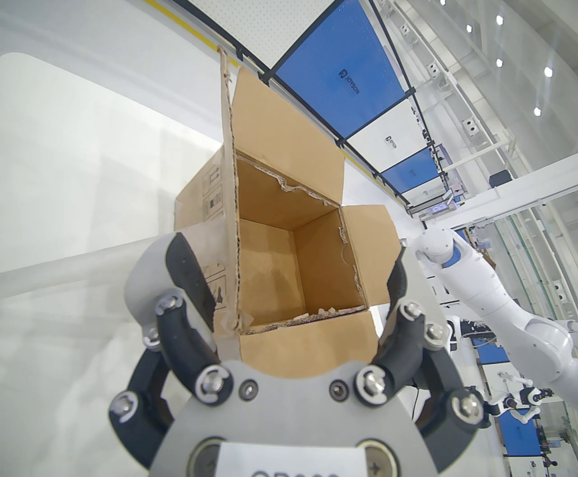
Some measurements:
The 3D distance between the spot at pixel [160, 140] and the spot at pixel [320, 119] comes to 280.1 centimetres.
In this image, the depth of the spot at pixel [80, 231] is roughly 25.9 centimetres.
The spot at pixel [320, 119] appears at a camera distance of 276.9 centimetres.
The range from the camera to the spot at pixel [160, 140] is 38.9 centimetres.
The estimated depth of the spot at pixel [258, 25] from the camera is 172.7 centimetres.
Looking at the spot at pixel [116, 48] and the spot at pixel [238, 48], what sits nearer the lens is the spot at pixel [116, 48].
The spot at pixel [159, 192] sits 35.6 centimetres from the camera.
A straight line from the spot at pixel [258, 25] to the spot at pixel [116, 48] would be 120.3 centimetres long.
